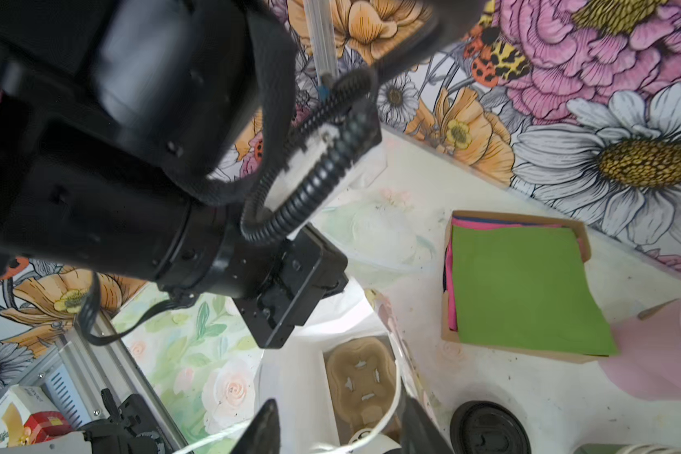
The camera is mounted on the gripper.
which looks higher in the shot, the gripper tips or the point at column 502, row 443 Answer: The gripper tips are higher in the shot.
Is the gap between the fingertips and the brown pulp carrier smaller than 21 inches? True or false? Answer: True
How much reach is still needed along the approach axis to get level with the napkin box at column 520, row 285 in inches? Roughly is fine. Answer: 12 inches forward.
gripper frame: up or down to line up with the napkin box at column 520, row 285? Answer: Move the gripper down.
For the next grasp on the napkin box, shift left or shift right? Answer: For the napkin box, it's right.
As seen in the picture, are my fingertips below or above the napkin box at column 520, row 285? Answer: In the picture, the fingertips are below the napkin box at column 520, row 285.
